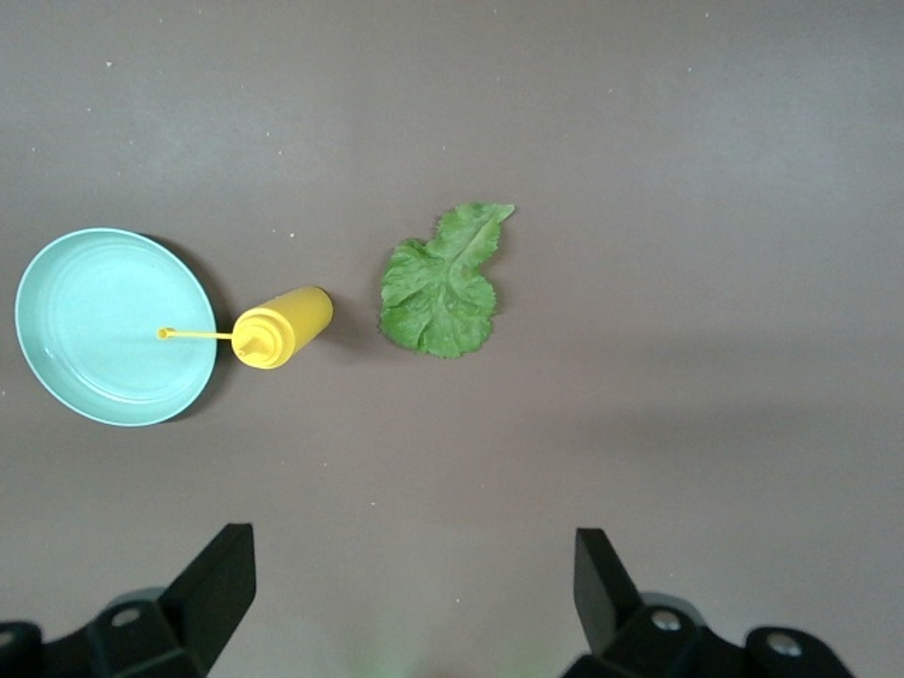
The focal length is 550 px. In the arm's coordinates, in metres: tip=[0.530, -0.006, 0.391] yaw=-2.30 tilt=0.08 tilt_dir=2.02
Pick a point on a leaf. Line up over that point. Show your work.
Leaf: at (438, 311)
Where the gripper would land: (452, 327)
Gap right in the image ≈ -0.014 m
Gap up in the image ≈ 0.017 m
Image right, in the arm's axes = (cos(yaw), sin(yaw)) = (cos(-2.30), sin(-2.30)) = (-0.666, -0.746)
Image up, in the arm's axes = (-sin(yaw), cos(yaw)) = (0.746, -0.666)
Move = gap right × image right + gap up × image up = -0.014 × (-0.666, -0.746) + 0.017 × (0.746, -0.666) = (0.022, -0.001) m
New position = tip + move = (0.530, -0.006) + (0.022, -0.001) = (0.552, -0.007) m
Length of the move = √(0.022² + (-0.001)²) = 0.022 m
Lined up already (within 0.02 m)? 0.022 ≥ 0.02, so no
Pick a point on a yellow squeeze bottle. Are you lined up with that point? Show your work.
Yellow squeeze bottle: at (271, 331)
Where the gripper would land: (452, 327)
Gap right in the image ≈ -0.129 m
Gap up in the image ≈ 0.023 m
Image right, in the arm's axes = (cos(yaw), sin(yaw)) = (cos(-2.30), sin(-2.30)) = (-0.666, -0.746)
Image up, in the arm's axes = (-sin(yaw), cos(yaw)) = (0.746, -0.666)
Move = gap right × image right + gap up × image up = -0.129 × (-0.666, -0.746) + 0.023 × (0.746, -0.666) = (0.103, 0.081) m
New position = tip + move = (0.530, -0.006) + (0.103, 0.081) = (0.633, 0.075) m
Length of the move = √(0.103² + 0.081²) = 0.131 m
Lined up (within 0.02 m)? 0.131 ≥ 0.02, so no
